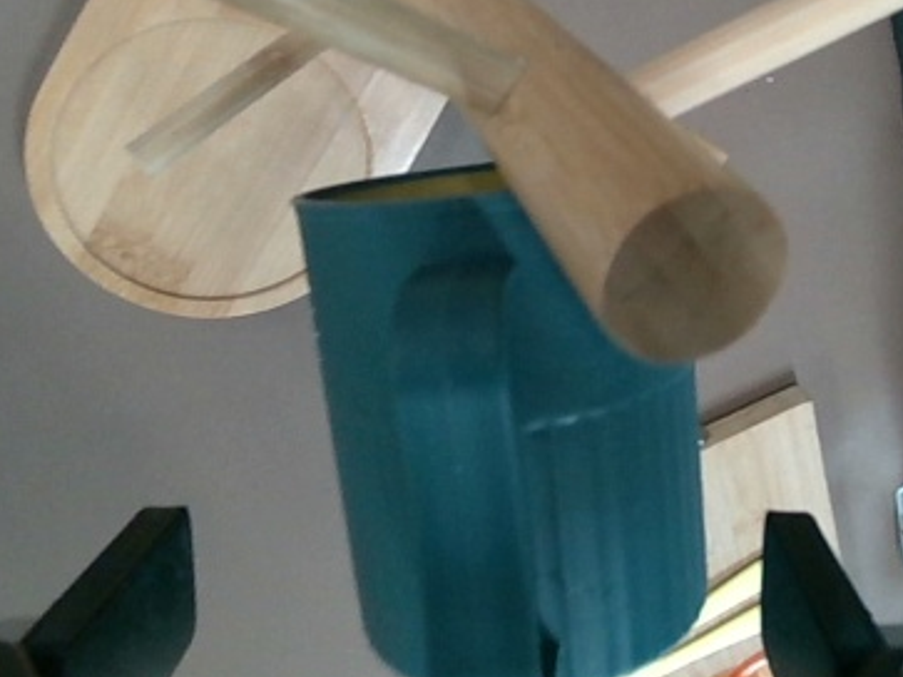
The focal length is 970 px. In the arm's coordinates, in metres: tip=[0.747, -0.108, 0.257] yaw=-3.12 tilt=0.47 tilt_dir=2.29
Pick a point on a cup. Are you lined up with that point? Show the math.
Cup: at (506, 466)
Going straight down, the gripper lands at: (477, 567)
Offset right in the image ~ 0.004 m
Offset up in the image ~ 0.027 m
Image right, in the arm's axes = (cos(yaw), sin(yaw)) = (cos(-3.12), sin(-3.12)) = (-1.000, -0.022)
Image up, in the arm's axes = (-sin(yaw), cos(yaw)) = (0.022, -1.000)
Move = offset right * image right + offset up * image up = 0.004 * (-1.000, -0.022) + 0.027 * (0.022, -1.000) = (-0.003, -0.027) m
Goal = tip + move = (0.747, -0.108) + (-0.003, -0.027) = (0.744, -0.135) m
Distance to move = sqrt((-0.003)**2 + (-0.027)**2) = 0.027 m
Lined up (within 0.02 m)? 0.027 >= 0.02, so no
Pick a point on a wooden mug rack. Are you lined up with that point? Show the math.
Wooden mug rack: at (580, 143)
Going straight down, the gripper lands at: (477, 567)
Offset right in the image ~ 0.015 m
Offset up in the image ~ 0.080 m
Image right, in the arm's axes = (cos(yaw), sin(yaw)) = (cos(-3.12), sin(-3.12)) = (-1.000, -0.022)
Image up, in the arm's axes = (-sin(yaw), cos(yaw)) = (0.022, -1.000)
Move = offset right * image right + offset up * image up = 0.015 * (-1.000, -0.022) + 0.080 * (0.022, -1.000) = (-0.013, -0.080) m
Goal = tip + move = (0.747, -0.108) + (-0.013, -0.080) = (0.734, -0.188) m
Distance to move = sqrt((-0.013)**2 + (-0.080)**2) = 0.081 m
Lined up (within 0.02 m)? 0.081 >= 0.02, so no
